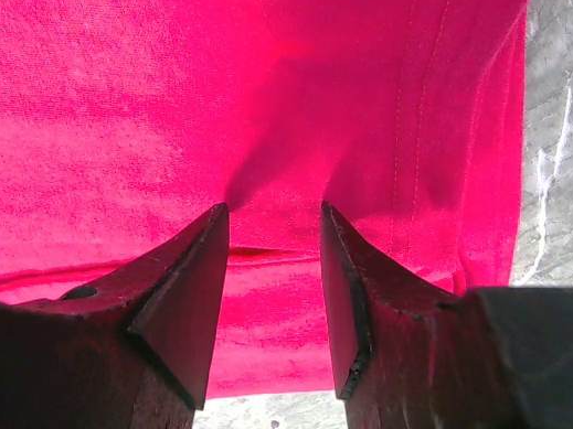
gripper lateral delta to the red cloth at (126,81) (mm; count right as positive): -43
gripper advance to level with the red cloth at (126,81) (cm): 2.0
